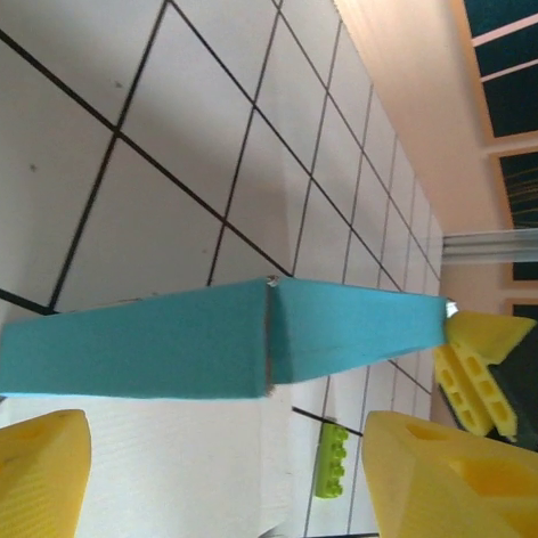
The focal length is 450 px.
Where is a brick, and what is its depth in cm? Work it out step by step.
Position in the image: (332, 461)
Edges: (327, 498), (335, 424)
Apparent size = sqrt((335 - 327)^2 + (498 - 424)^2) = 74 px
Actual size ≈ 6.3 cm
Depth = focal length * actual size / apparent size = 450 * 6.3 / 74 = 38.3 cm
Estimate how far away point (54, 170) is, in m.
0.21
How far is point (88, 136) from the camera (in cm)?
22.1
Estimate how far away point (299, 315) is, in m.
0.12
